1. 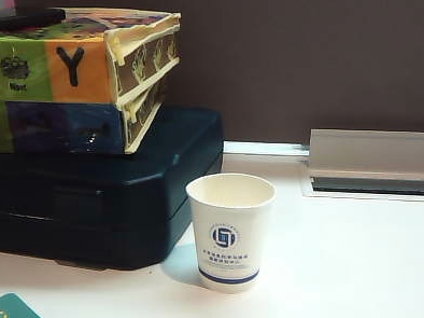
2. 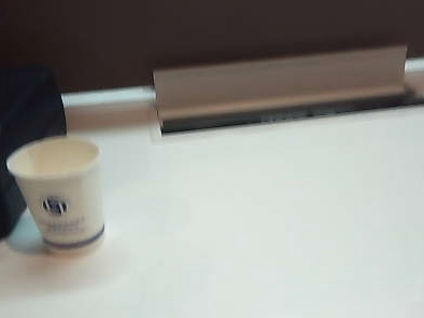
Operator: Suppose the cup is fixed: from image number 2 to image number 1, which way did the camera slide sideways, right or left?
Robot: left
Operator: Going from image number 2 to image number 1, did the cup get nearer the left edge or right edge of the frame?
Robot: right edge
